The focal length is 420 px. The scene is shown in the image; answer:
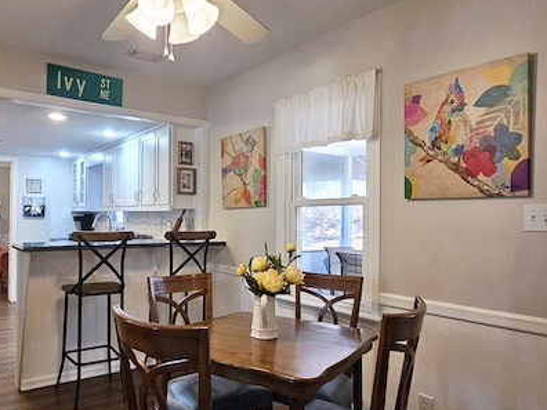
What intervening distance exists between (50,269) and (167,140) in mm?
1756

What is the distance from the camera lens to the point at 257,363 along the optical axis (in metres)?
1.43

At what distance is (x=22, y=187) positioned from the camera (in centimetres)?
670

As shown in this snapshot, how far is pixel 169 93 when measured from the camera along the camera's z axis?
3.70 m

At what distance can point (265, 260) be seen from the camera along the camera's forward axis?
178cm

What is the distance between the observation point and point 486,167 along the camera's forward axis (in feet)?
6.76

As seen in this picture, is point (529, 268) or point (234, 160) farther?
point (234, 160)

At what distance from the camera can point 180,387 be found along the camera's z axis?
1.87 metres

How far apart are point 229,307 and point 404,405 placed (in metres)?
2.40

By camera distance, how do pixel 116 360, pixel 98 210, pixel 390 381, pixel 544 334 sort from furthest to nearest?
1. pixel 98 210
2. pixel 116 360
3. pixel 390 381
4. pixel 544 334

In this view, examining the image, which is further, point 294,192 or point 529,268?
point 294,192

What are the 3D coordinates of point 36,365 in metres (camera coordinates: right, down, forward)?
(-1.76, 1.19, 2.96)

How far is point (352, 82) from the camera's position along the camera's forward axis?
2613mm

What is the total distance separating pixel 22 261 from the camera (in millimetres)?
2942

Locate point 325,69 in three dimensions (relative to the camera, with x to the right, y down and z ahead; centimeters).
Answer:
(33, -89, 285)

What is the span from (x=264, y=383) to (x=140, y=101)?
9.21ft

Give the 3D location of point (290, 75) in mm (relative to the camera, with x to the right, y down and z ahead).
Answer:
(111, -938, 3095)

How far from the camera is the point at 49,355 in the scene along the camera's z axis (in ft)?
9.91

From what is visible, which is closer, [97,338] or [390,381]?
[390,381]

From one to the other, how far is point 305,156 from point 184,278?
1275 millimetres

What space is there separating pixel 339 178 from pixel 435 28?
1.01 metres

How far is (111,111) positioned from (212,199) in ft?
3.87

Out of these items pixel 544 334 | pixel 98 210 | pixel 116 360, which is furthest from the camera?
pixel 98 210
